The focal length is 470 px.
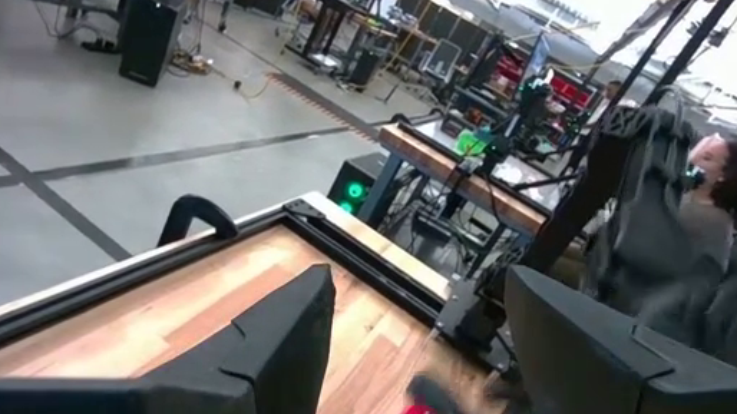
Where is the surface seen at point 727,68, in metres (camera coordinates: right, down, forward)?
(3.446, -1.334, 4.302)

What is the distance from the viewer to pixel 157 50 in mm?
3393

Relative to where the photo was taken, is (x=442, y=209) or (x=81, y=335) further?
(x=442, y=209)

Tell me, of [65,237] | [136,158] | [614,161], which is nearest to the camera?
[614,161]

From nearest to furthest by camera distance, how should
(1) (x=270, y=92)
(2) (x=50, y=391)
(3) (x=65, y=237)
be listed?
(2) (x=50, y=391) < (3) (x=65, y=237) < (1) (x=270, y=92)

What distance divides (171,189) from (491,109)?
2015mm

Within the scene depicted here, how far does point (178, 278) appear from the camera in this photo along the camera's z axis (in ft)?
1.87

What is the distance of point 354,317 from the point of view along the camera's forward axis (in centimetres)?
66.8

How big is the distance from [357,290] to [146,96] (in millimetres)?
3120

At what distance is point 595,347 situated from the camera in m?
0.07

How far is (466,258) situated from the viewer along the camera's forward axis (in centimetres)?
297.4

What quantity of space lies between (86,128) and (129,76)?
1066 mm

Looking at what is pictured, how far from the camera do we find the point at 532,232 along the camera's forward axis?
1673mm

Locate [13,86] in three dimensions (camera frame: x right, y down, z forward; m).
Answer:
(-1.943, -0.660, 2.581)

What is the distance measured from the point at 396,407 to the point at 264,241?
0.32 meters

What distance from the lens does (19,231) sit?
1.71 metres

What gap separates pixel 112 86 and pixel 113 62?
51.9 cm

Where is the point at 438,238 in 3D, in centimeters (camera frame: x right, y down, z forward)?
(43.6, 19.8, 289.6)

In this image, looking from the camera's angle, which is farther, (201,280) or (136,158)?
(136,158)

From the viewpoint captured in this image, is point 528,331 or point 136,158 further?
point 136,158

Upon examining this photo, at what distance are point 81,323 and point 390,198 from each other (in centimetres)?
188.0

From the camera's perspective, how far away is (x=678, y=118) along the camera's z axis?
1.481ft

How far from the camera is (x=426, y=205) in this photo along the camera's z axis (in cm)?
298.3
